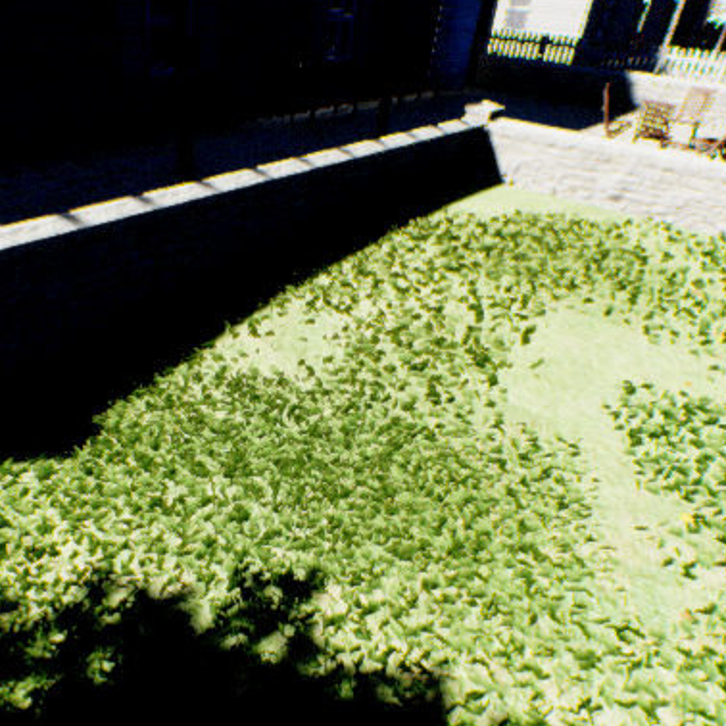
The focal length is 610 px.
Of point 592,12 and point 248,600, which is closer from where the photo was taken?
point 248,600

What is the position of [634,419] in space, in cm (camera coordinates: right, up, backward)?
(228, -53, -564)

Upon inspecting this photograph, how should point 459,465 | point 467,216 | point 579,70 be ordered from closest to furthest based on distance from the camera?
point 459,465
point 467,216
point 579,70

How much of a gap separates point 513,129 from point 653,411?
6.53 metres

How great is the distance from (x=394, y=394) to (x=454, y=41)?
1594 centimetres

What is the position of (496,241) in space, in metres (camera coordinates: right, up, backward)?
(1.69, 1.54, -8.73)

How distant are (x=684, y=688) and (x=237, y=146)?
34.7 feet

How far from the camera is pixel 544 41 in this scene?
22797mm

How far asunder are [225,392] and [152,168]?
5.95 metres

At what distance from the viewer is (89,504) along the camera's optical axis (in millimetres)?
4186

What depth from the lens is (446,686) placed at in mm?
3475

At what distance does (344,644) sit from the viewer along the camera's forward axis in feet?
11.7

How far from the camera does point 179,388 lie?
5407 mm

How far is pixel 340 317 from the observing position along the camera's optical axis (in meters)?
6.61

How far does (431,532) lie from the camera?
4316mm

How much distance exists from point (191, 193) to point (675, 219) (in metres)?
7.29

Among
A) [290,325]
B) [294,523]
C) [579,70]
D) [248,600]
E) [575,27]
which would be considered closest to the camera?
[248,600]

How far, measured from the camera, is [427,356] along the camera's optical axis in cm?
620

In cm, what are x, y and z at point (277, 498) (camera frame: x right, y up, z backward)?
(-65, -101, -441)

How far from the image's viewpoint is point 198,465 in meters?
4.64

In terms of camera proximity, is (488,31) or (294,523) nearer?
(294,523)

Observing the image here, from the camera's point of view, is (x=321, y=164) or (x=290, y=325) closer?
(x=290, y=325)

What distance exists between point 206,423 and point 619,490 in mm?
3282
